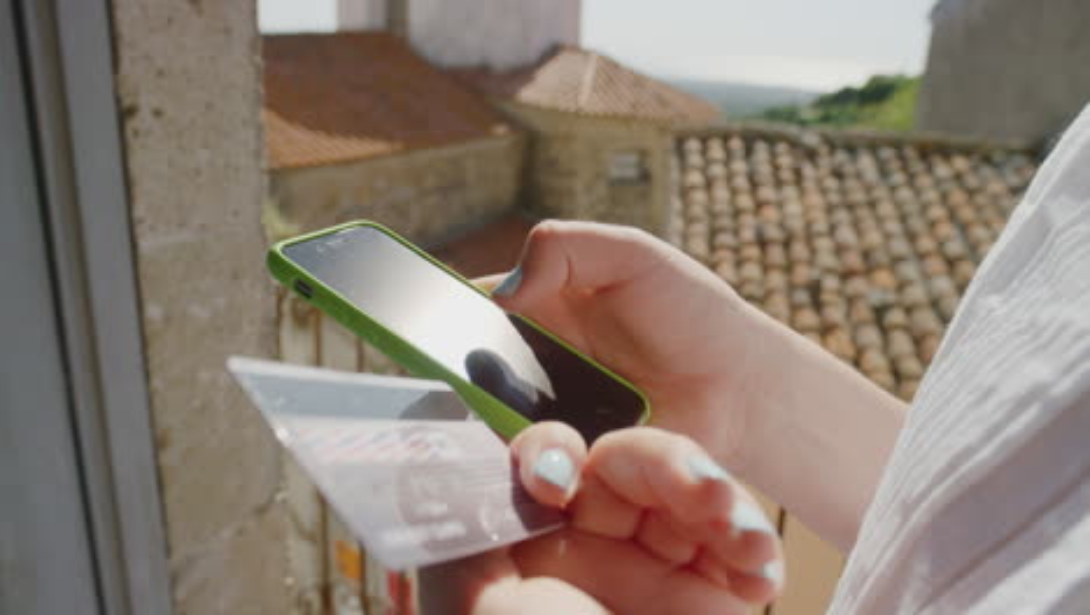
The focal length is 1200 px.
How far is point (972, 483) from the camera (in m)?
0.245
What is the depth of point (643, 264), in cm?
40.3
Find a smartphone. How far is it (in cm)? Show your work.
Position in the image: (455, 334)
Opposite edges: (278, 245), (641, 422)
Span in pixels = √((641 − 278)² + (422 − 245)²) = 404 px
Real span ≈ 12.3 cm
Distance from the camera = focal length × real span / span in pixels = 1200 × 12.3 / 404 = 36.5 cm
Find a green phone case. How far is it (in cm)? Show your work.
Position in the image: (399, 343)
Opposite edges: (269, 255), (641, 422)
Span in pixels = √((641 − 269)² + (422 − 255)²) = 408 px
Real span ≈ 11.7 cm
Distance from the camera = focal length × real span / span in pixels = 1200 × 11.7 / 408 = 34.4 cm
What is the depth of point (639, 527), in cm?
28.5
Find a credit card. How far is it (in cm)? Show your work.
Position in the image: (397, 462)
Opposite edges: (229, 362), (529, 536)
Span in pixels = √((529 − 229)² + (536 − 362)²) = 347 px
Real span ≈ 7.8 cm
Distance from the camera = focal length × real span / span in pixels = 1200 × 7.8 / 347 = 27.0 cm
